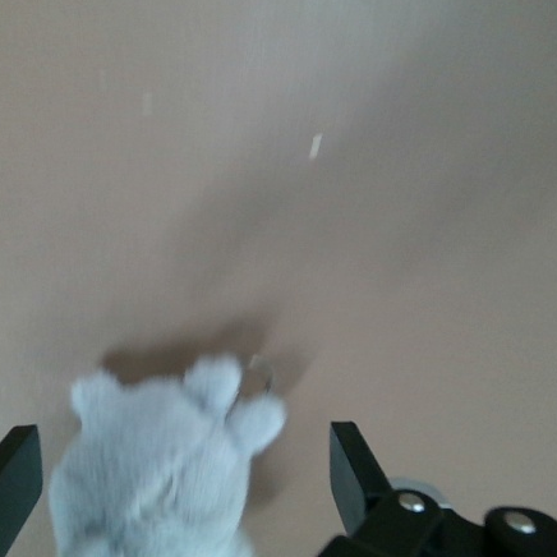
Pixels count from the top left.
Operator: how much do we translate the arm in the plane at right angles to the fingers to target the plush toy
Robot: left 1.5 centimeters, down 3.0 centimeters
Operator: What is the depth gap between the gripper fingertips and the plush toy, along the approach direction only?
Robot: ~1.8 centimeters
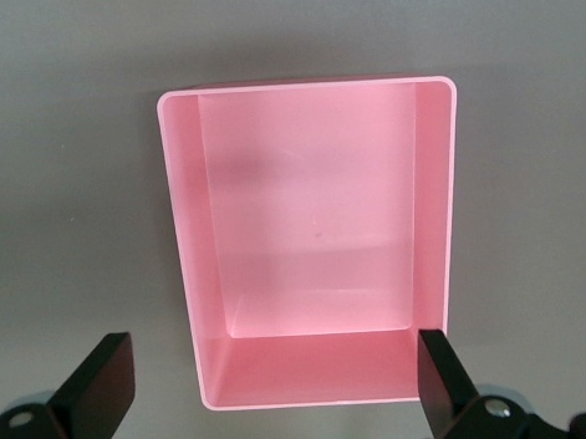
Operator: What is the depth gap between the gripper fingertips and the pink bin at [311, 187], along the approach direction only?
Robot: ~35.2 centimeters
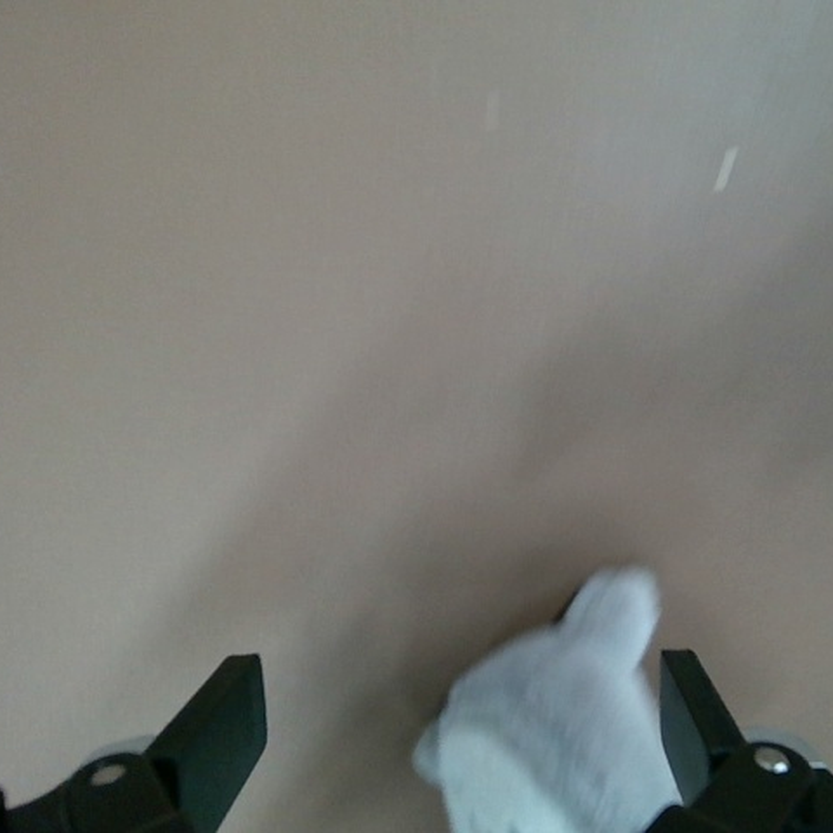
Operator: What is the depth gap between the gripper fingertips and the plush toy, along the approach direction only?
Robot: ~3.3 centimeters
